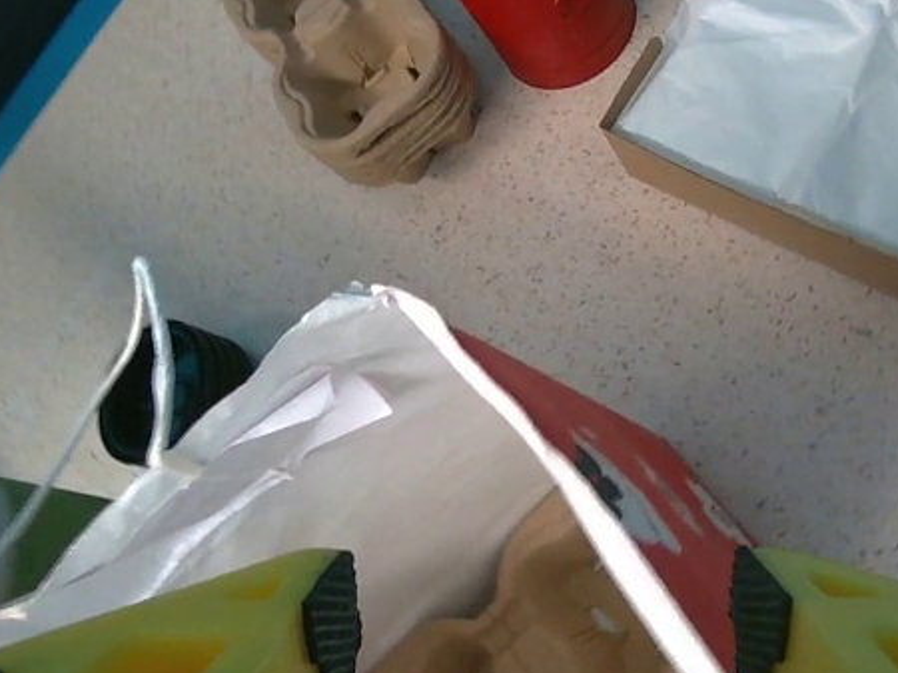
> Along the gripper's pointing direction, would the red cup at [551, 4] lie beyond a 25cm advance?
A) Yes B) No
A
